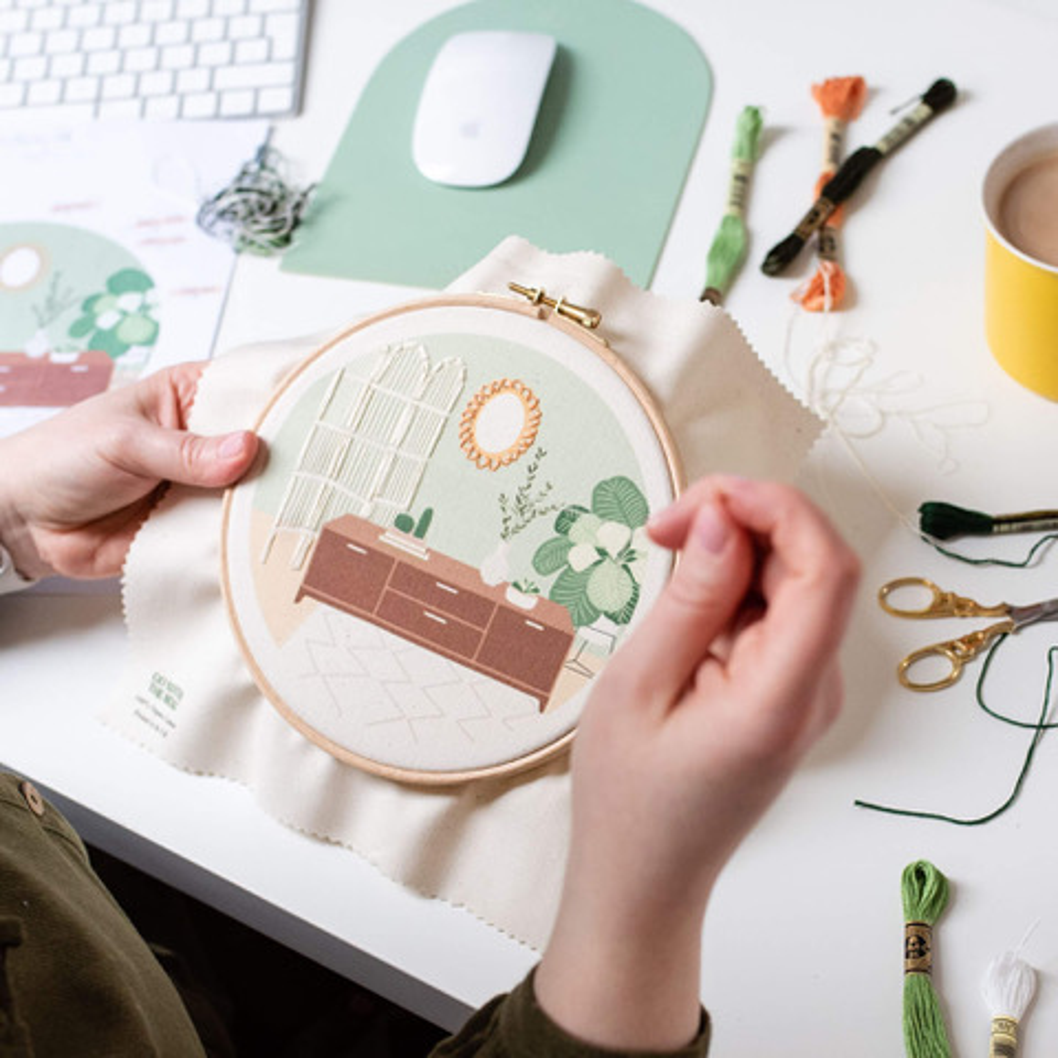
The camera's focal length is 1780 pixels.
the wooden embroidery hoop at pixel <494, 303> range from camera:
27.2 inches
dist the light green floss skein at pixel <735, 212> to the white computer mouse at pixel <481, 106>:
5.3 inches
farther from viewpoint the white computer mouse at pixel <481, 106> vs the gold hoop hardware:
The white computer mouse
